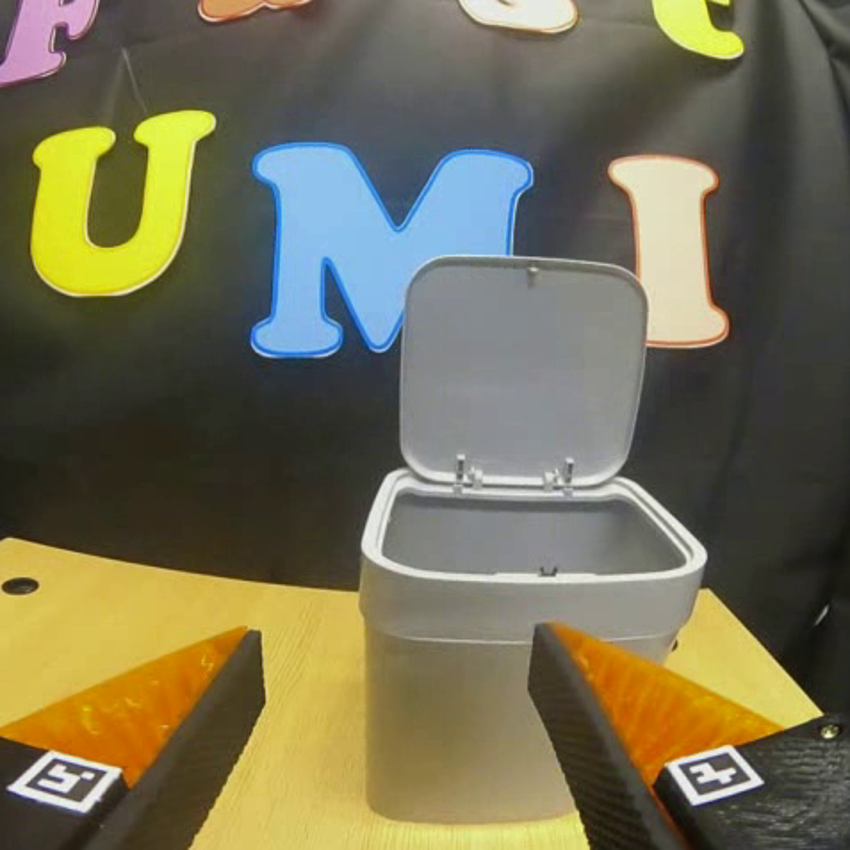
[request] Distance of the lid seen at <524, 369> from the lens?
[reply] 43.5 cm
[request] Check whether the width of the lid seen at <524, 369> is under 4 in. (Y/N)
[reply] N
